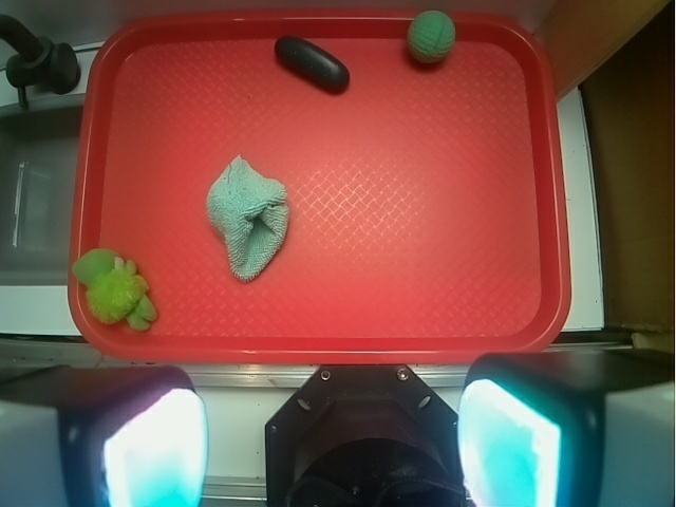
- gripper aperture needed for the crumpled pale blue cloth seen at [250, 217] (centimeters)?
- Approx. 6.9 cm.
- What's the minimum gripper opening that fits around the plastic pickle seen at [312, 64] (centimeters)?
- Approx. 2.7 cm.
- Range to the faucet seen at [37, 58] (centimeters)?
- Approx. 28.2 cm.
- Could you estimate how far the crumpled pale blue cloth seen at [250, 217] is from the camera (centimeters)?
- Approx. 25.2 cm.
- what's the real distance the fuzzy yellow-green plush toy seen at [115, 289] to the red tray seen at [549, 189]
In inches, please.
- Approx. 14.2 in.
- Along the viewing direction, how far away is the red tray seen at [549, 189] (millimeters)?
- Approx. 280 mm.
